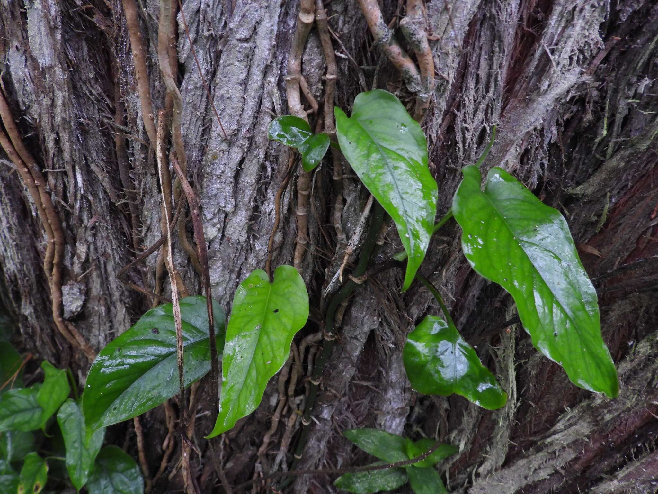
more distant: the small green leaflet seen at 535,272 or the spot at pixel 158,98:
The spot at pixel 158,98.
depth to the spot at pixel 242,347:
22 centimetres.
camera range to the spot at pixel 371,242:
26 centimetres.
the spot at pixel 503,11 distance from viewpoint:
24 centimetres.
